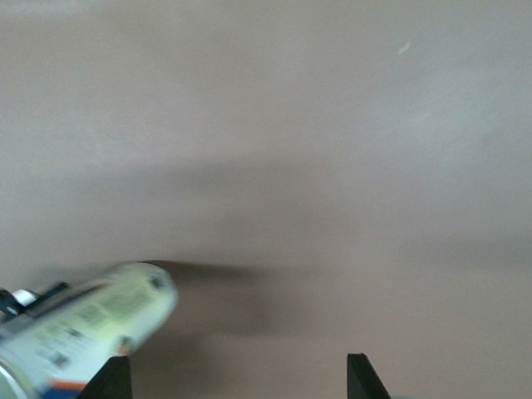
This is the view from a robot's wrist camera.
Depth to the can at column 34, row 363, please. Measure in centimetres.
22.3 centimeters.
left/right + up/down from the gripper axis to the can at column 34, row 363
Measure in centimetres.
12.8 centimeters to the left / 3.0 centimeters down.
